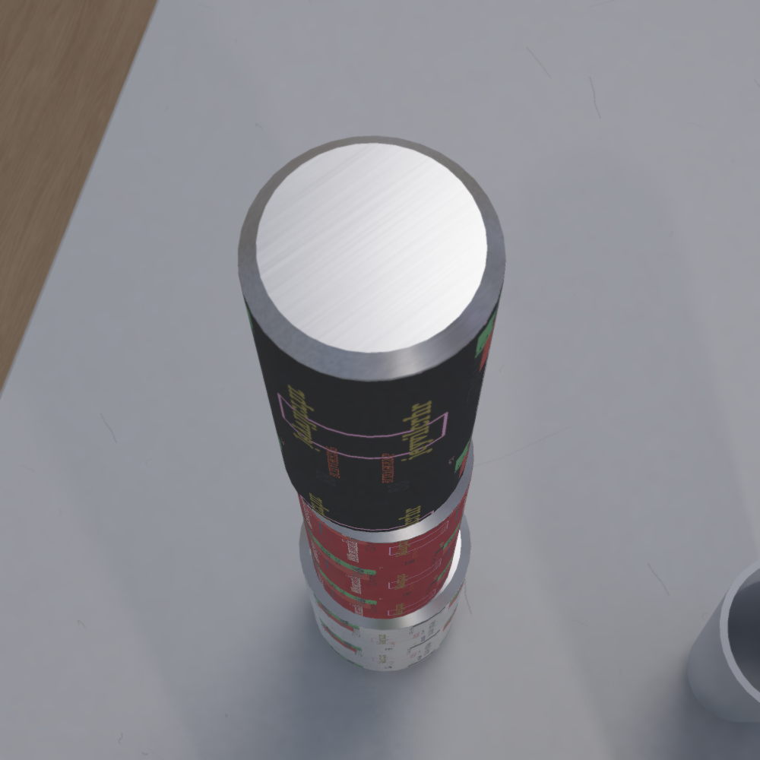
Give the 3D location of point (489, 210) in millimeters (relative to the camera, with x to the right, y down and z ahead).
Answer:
(22, -34, 270)

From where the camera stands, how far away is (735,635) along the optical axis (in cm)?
62.3

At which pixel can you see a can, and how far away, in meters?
(372,323), 0.259 meters

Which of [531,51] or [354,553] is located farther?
[531,51]

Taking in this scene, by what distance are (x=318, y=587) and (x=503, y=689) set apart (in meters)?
0.15

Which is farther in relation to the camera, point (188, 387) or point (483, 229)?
point (188, 387)

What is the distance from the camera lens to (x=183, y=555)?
64.1 centimetres

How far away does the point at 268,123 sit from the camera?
71.9 cm

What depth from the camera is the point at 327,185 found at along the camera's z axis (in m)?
0.27

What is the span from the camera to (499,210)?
2.300ft

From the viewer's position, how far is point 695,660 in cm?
59.5

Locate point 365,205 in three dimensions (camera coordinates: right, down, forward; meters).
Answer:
(-0.003, -0.034, 0.268)

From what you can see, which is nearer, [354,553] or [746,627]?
[354,553]

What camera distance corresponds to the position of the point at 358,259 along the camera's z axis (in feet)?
0.86

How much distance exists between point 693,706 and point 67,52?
1245mm

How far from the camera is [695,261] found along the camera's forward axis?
0.69 metres

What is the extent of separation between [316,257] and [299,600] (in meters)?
0.39

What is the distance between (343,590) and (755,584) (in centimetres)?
18.8
